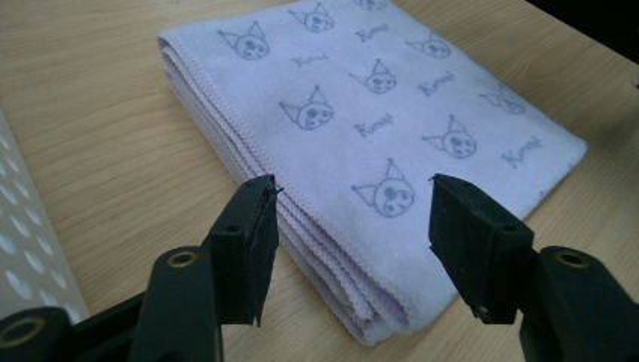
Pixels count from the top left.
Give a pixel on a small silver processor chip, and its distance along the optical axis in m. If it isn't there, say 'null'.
null
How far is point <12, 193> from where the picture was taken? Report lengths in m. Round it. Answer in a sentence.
From where the picture was taken, point <12, 193> is about 0.12 m away.
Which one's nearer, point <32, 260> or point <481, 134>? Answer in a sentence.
Weighing point <32, 260> against point <481, 134> for camera distance, the nearer is point <32, 260>.
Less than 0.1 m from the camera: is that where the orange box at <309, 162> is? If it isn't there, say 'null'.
null
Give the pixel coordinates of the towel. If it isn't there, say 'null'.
<377, 113>
